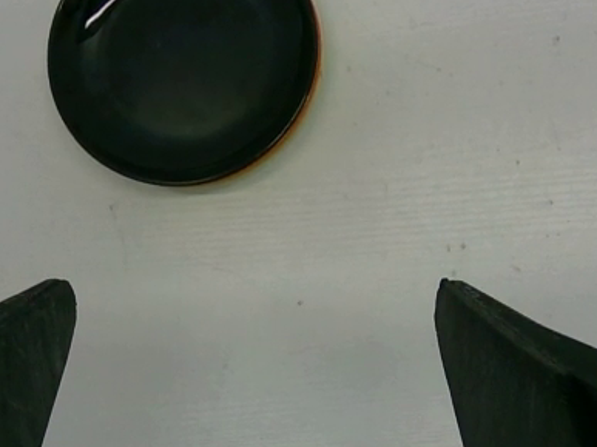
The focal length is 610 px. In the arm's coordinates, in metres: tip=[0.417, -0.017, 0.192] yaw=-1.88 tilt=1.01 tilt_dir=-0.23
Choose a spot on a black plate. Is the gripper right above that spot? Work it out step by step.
Black plate: at (182, 50)
Spot straight below the gripper: (310, 296)
Gap right in the image ≈ -0.067 m
Gap up in the image ≈ 0.137 m
Image right, in the arm's axes = (cos(yaw), sin(yaw)) = (cos(-1.88), sin(-1.88)) = (-0.304, -0.953)
Image up, in the arm's axes = (-sin(yaw), cos(yaw)) = (0.953, -0.304)
Move = gap right * image right + gap up * image up = -0.067 * (-0.304, -0.953) + 0.137 * (0.953, -0.304) = (0.151, 0.022) m
Goal = tip + move = (0.417, -0.017) + (0.151, 0.022) = (0.568, 0.005) m
Length of the move = sqrt(0.151^2 + 0.022^2) = 0.153 m
Lined up (within 0.02 m)? 0.153 >= 0.02, so no
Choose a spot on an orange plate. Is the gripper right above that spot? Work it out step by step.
Orange plate: at (309, 76)
Spot straight below the gripper: (310, 296)
Gap right in the image ≈ 0.004 m
Gap up in the image ≈ 0.115 m
Image right, in the arm's axes = (cos(yaw), sin(yaw)) = (cos(-1.88), sin(-1.88)) = (-0.304, -0.953)
Image up, in the arm's axes = (-sin(yaw), cos(yaw)) = (0.953, -0.304)
Move = gap right * image right + gap up * image up = 0.004 * (-0.304, -0.953) + 0.115 * (0.953, -0.304) = (0.108, -0.039) m
Goal = tip + move = (0.417, -0.017) + (0.108, -0.039) = (0.525, -0.056) m
Length of the move = sqrt(0.108^2 + (-0.039)^2) = 0.115 m
Lined up (within 0.02 m)? 0.115 >= 0.02, so no
